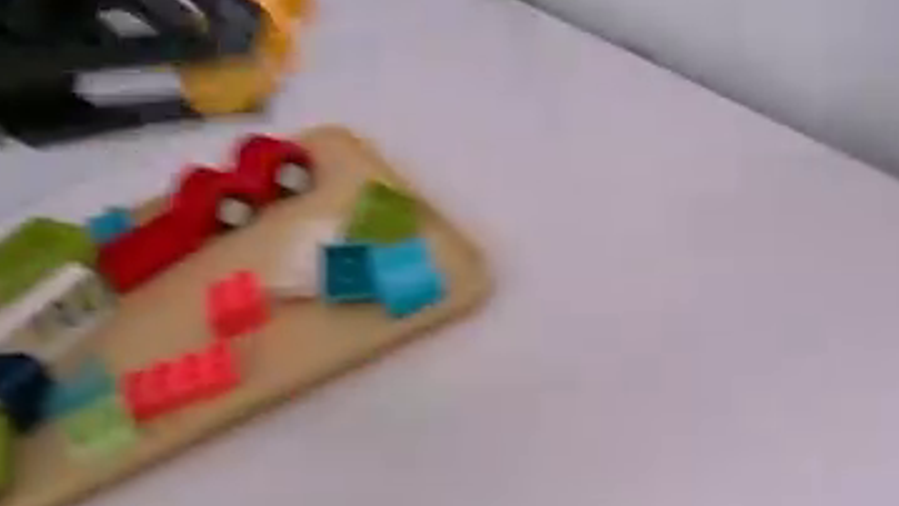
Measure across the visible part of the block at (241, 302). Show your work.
True size ~ 3.3 cm
Edge pixels: (209, 316), (264, 293)
Size in pixels = sqrt((264 - 209)**2 + (316 - 293)**2) = 60 px
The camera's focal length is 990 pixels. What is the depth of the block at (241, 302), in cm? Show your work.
Distance = focal length * true size / size in pixels = 990 * 3.3 / 60 = 54.5 cm
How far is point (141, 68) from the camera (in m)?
0.277
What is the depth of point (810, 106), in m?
0.589
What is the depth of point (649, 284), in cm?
49.8
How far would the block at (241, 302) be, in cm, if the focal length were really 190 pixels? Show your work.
Distance = focal length * true size / size in pixels = 190 * 3.3 / 60 = 10.4 cm
